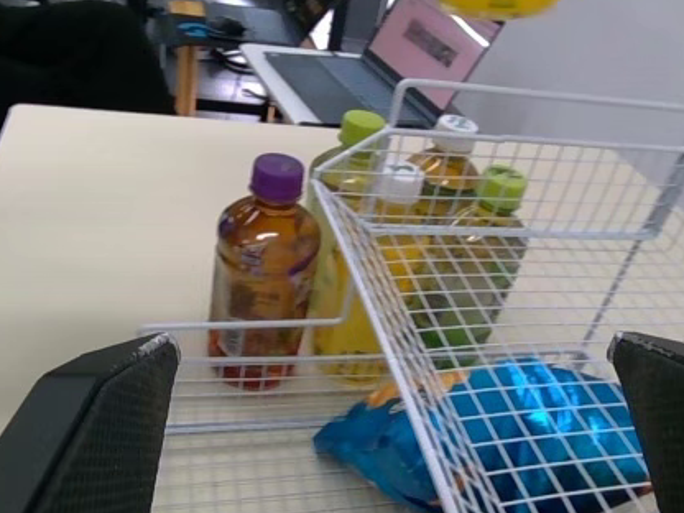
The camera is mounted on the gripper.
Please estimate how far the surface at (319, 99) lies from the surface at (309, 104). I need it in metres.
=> 0.030 metres
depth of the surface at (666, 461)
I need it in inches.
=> 3.4 inches
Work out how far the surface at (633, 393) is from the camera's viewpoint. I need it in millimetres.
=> 97 millimetres
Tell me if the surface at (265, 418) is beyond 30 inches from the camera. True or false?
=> False
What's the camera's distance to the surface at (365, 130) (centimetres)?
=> 40.8 centimetres
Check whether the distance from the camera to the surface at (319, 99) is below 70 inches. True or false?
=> True
